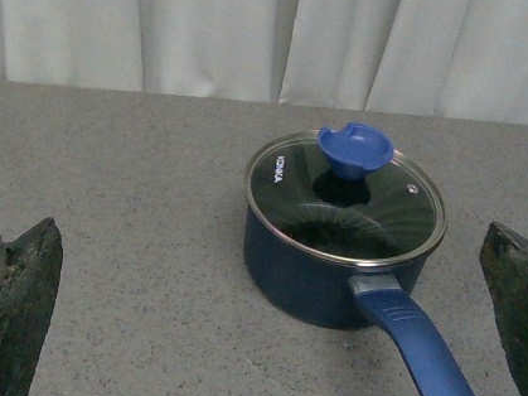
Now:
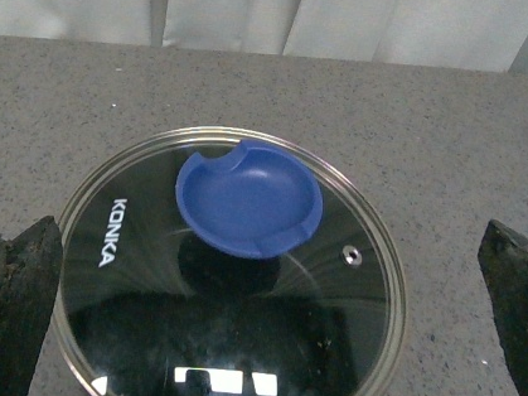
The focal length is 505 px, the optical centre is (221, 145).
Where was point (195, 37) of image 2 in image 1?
[302, 96]
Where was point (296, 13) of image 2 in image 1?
[374, 79]
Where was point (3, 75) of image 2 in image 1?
[176, 117]
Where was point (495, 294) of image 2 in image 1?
on the gripper
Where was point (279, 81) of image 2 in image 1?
hidden
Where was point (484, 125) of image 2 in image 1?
[521, 159]
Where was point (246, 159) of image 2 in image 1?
[352, 131]
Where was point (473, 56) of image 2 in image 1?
[513, 112]
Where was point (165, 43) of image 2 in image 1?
[280, 101]
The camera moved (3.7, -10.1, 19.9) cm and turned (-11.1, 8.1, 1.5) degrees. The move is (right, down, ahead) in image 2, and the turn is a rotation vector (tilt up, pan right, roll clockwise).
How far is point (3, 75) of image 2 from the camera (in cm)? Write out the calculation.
Match in image 1: (176, 117)
Lens distortion: small
Corrected for the turn = (176, 117) rotated by (11.1, -8.1, -1.5) degrees = (98, 17)
Disparity in x = 98 - 3 = 95 px
Pixels from centre = 98 - 221 = -123 px
Depth = (focal length · move right - pixels from centre · move ahead) / disparity = (505 · 3.7 - (-123) · 19.9) / 95 = (1868.5 - (-2447.7)) / 95 = 4316.2 / 95 = 45.4 cm
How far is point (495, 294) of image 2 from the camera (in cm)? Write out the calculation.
Match in image 1: it moves with the camera, so can't triangulate
Estimated depth ≈ 9.4 cm
